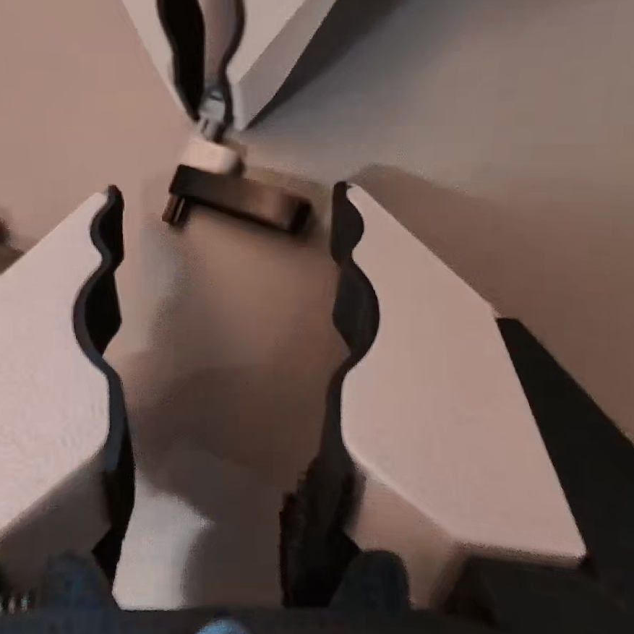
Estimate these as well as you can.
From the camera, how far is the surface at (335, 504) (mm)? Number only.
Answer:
82
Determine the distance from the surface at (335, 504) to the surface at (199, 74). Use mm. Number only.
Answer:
110
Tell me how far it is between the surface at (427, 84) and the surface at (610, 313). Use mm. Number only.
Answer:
71
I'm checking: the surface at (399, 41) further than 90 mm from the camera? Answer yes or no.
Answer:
Yes
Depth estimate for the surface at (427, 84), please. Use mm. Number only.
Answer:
153
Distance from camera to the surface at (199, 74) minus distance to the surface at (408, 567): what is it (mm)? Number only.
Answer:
69
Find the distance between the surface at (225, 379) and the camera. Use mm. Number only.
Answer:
153
